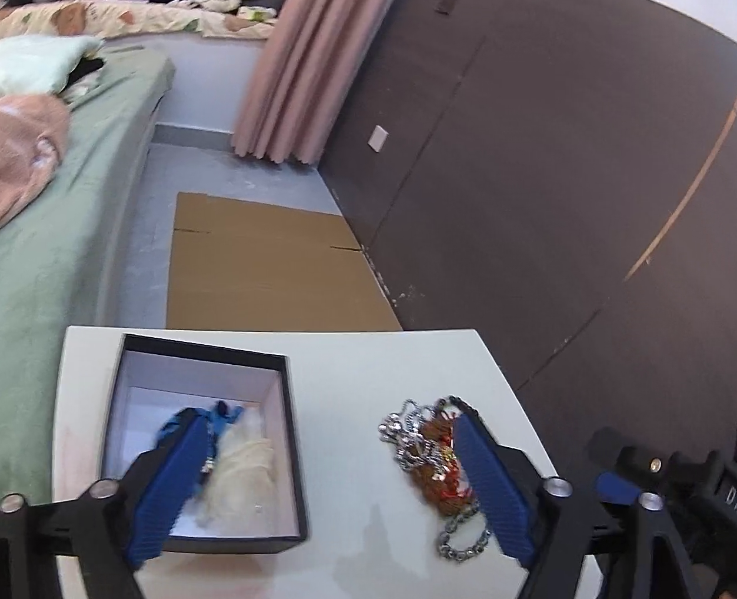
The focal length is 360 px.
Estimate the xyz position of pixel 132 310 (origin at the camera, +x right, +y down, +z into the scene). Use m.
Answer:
(-0.569, 0.021, 0.742)

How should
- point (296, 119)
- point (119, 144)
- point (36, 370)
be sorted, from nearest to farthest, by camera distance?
point (36, 370) < point (119, 144) < point (296, 119)

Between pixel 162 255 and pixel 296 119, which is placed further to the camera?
pixel 296 119

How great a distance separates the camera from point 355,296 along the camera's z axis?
3.803 ft

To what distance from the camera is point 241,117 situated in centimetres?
135.8

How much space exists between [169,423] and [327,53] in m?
1.56

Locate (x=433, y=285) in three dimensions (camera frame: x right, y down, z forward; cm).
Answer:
(19.1, -4.1, 104.7)

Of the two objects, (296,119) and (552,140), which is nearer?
(552,140)

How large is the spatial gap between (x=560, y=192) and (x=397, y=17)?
3.807 feet

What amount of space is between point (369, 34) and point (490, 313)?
4.267ft

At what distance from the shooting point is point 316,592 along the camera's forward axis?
169 millimetres

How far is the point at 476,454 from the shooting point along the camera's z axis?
3.71 inches

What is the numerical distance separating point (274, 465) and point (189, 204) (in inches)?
46.60

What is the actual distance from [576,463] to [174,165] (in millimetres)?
1679

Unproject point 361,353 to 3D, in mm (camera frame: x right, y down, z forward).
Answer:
(-6, 51, 340)

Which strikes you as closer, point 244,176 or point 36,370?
point 36,370

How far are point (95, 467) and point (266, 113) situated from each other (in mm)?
1532

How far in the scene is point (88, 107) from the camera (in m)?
0.48

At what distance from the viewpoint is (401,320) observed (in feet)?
3.79

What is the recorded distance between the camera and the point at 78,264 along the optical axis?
0.28m

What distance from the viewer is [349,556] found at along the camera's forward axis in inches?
7.74

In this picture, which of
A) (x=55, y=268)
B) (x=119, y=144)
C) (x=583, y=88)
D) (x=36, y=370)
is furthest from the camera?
(x=583, y=88)

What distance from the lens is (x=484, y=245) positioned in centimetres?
89.5
